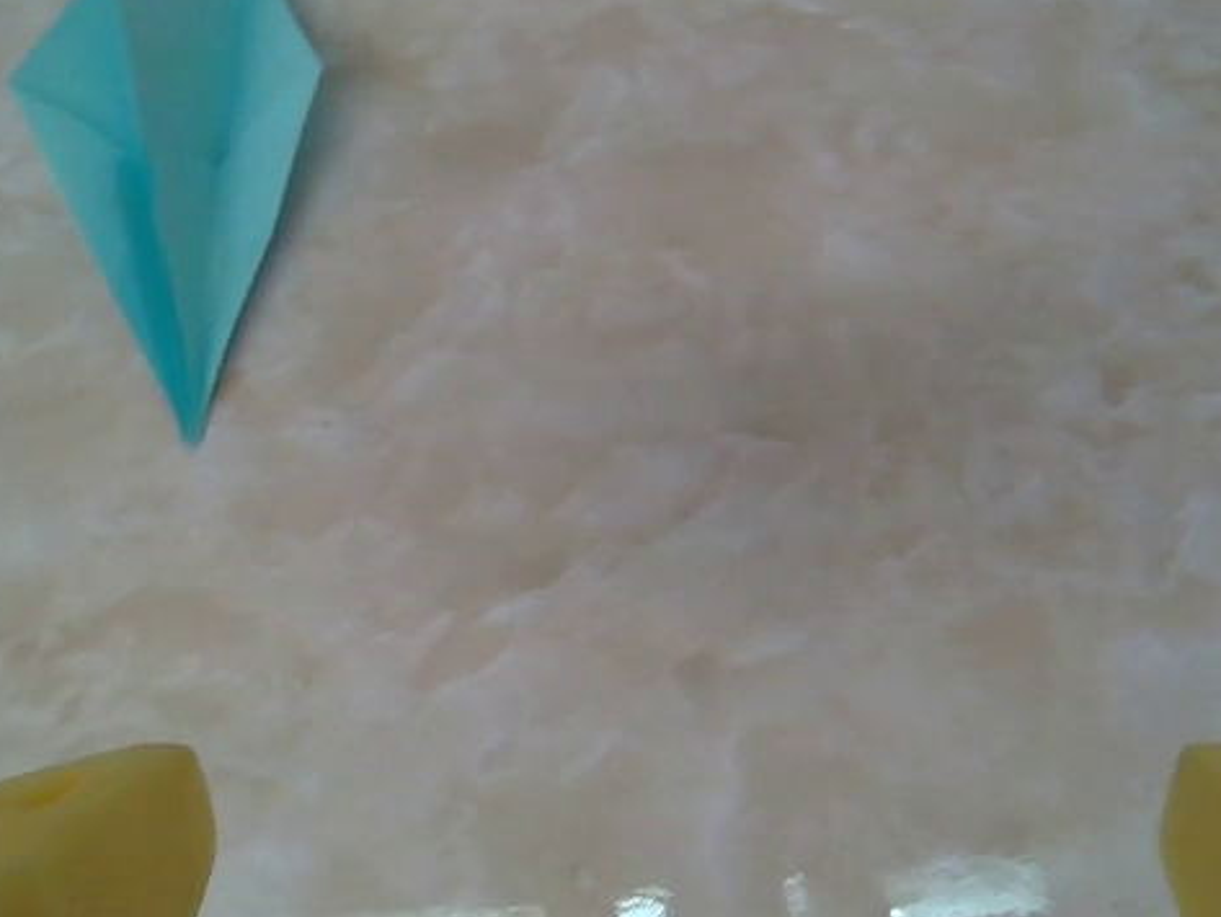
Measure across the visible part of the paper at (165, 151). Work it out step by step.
Real size: about 8.8 cm
Endpoints: (22, 102), (283, 193)
Size in pixels = sqrt((283 - 22)^2 + (193 - 102)^2) = 276 px
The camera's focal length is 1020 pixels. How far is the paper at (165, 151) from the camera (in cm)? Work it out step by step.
Distance = focal length * real size / size in pixels = 1020 * 8.8 / 276 = 32.5 cm
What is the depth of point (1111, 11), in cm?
36.6
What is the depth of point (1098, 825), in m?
0.25
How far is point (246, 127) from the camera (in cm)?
34.3
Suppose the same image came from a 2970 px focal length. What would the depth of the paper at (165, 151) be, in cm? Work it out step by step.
Distance = focal length * real size / size in pixels = 2970 * 8.8 / 276 = 94.7 cm
